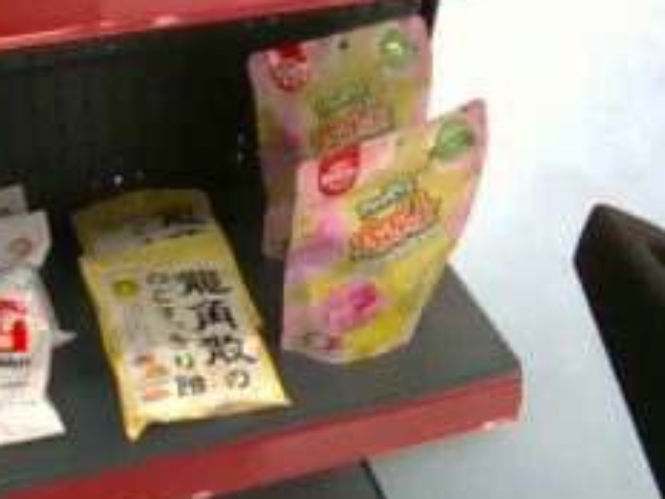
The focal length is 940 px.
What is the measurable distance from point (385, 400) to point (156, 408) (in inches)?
7.77

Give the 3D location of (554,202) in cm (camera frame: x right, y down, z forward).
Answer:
(44.6, -9.6, 209.3)

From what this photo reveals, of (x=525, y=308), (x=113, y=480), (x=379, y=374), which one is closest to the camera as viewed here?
(x=113, y=480)

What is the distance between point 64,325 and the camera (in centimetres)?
78.7

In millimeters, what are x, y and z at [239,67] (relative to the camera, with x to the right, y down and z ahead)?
(-89, -171, 893)

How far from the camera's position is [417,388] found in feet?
2.715

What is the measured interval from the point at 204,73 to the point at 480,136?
268mm

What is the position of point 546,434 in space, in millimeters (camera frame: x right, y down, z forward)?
(330, 297, 1593)

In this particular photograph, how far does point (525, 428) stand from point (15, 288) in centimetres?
104.1

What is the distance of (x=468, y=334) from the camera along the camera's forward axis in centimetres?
88.8

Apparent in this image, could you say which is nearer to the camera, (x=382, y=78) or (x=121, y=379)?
(x=121, y=379)

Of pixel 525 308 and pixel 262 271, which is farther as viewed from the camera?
pixel 525 308

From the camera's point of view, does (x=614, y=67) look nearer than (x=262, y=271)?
No

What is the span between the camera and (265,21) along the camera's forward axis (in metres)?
0.876

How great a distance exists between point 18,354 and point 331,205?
27.5 centimetres

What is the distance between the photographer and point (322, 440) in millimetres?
786

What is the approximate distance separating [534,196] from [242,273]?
1298mm

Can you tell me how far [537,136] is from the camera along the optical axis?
222.6 cm

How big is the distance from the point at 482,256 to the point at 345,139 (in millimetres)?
1125

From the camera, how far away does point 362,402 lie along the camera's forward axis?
802 millimetres

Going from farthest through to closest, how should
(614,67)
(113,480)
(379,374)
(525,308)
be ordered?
1. (614,67)
2. (525,308)
3. (379,374)
4. (113,480)

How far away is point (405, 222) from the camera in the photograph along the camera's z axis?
0.765 metres

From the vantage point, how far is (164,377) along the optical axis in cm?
75.1
